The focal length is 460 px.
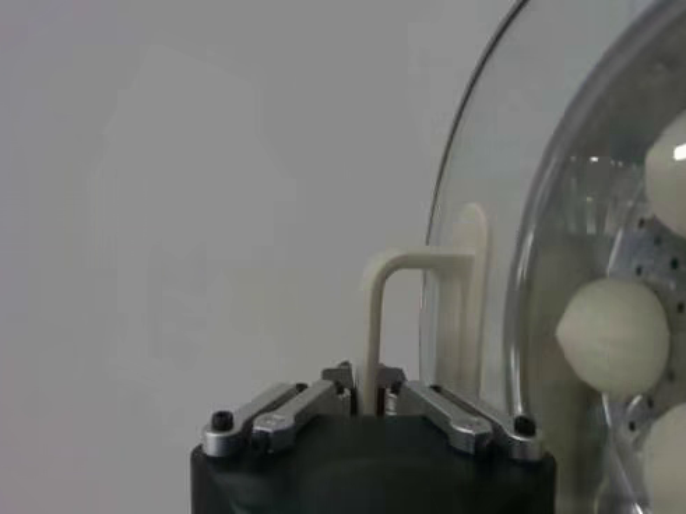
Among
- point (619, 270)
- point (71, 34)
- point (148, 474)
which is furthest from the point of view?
point (71, 34)

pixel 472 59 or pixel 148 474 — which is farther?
pixel 472 59

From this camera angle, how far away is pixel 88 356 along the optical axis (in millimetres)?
482

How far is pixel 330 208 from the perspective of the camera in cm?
51.2

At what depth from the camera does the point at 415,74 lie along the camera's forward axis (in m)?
0.531

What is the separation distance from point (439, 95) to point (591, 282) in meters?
0.299

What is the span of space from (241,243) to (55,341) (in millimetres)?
220

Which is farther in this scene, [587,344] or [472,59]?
[472,59]

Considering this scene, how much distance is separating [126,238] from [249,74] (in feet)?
0.747

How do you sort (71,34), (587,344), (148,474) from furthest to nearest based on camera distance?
(71,34), (148,474), (587,344)

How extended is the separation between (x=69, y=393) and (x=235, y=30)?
17.18 inches

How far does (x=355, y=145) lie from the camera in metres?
0.520

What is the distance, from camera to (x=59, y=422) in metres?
0.473

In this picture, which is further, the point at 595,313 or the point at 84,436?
the point at 84,436

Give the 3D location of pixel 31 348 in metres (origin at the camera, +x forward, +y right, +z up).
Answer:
(0.480, -0.329, -0.096)

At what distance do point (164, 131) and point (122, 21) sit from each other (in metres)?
0.137

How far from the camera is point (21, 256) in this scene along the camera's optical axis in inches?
19.28

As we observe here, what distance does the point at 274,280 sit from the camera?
500 mm

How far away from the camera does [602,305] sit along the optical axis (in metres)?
0.292

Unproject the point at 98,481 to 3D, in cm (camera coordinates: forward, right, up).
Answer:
(46.7, -25.1, -23.0)

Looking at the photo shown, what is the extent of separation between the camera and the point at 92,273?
49.2 cm

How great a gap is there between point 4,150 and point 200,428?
369 mm

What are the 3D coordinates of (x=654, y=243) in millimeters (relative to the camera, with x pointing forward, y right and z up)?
(299, 205, 9)
